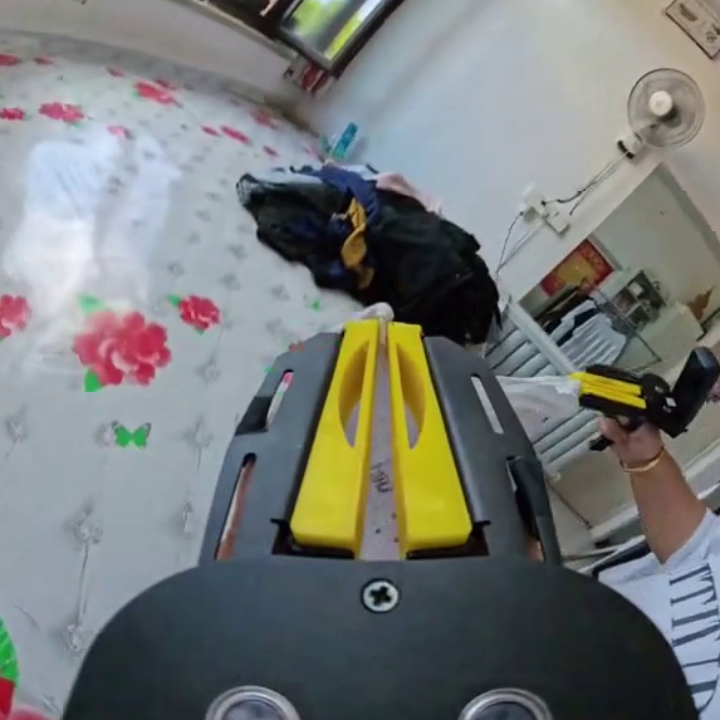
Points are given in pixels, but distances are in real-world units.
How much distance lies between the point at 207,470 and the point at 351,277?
2.555 feet

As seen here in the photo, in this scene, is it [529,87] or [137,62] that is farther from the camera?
[529,87]

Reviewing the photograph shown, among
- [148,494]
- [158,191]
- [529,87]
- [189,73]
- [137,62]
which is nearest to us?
[148,494]

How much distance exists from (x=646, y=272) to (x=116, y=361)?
3524 millimetres

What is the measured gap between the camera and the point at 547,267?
86.89 inches

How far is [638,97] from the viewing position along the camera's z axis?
1329mm

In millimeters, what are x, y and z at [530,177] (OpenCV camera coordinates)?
(1170, -1239, 2033)

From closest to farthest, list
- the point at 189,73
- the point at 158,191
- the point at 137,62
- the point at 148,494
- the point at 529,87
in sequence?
the point at 148,494, the point at 158,191, the point at 137,62, the point at 189,73, the point at 529,87

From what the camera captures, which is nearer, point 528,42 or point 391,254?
point 391,254

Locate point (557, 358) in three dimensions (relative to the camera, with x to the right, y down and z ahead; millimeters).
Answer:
(1439, 16, 2338)

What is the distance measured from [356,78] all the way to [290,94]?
518 mm

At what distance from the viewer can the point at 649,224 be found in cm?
218.0

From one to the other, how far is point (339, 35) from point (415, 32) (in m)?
0.550

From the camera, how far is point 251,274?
904 mm

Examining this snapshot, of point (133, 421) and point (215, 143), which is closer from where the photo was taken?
point (133, 421)

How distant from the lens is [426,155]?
2.225 meters

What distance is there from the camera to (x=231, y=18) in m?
1.332

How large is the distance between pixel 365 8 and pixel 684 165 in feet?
8.462

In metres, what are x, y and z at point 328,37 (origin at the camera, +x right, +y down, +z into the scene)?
(-0.285, -2.298, 1.869)

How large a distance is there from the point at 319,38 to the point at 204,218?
83.06 inches

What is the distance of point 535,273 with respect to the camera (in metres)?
2.276

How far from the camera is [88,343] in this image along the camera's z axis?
50.9 cm

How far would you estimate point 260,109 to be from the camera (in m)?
1.908
